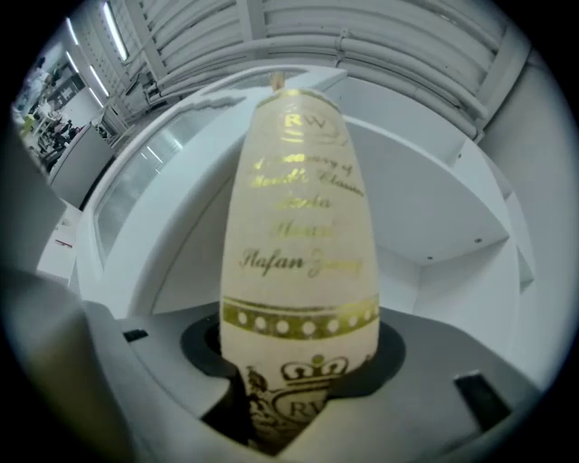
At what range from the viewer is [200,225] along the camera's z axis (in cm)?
8.5

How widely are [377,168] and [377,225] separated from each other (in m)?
0.136

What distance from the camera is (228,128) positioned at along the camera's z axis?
96mm

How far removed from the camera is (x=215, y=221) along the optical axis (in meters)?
0.096

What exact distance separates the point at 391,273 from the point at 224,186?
0.375 meters

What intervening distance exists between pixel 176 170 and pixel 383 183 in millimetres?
240

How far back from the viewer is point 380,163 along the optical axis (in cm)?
14.9

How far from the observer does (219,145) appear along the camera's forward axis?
8.7 centimetres

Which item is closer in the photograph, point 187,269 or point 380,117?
point 187,269

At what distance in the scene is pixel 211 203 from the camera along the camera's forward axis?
87 millimetres

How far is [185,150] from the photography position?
9.2 centimetres

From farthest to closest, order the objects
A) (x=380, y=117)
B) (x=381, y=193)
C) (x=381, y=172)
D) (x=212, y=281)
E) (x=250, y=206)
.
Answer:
(x=380, y=117), (x=381, y=193), (x=381, y=172), (x=212, y=281), (x=250, y=206)

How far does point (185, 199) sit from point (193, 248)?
3.5cm

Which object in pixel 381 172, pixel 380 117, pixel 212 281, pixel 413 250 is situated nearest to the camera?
pixel 212 281

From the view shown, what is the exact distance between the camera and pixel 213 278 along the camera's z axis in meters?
0.111

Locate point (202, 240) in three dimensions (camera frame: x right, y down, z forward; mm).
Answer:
(-65, 8, 90)

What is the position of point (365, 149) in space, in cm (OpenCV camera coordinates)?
(9.4, -10.0, 14.5)

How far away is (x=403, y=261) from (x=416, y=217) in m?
0.165

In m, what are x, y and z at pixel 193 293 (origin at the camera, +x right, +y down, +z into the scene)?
(-0.081, 0.054, 0.094)

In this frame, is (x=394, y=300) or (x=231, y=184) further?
(x=394, y=300)

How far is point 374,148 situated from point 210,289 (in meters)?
0.239

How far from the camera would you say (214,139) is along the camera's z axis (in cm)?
9.1

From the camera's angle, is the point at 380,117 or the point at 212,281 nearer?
the point at 212,281
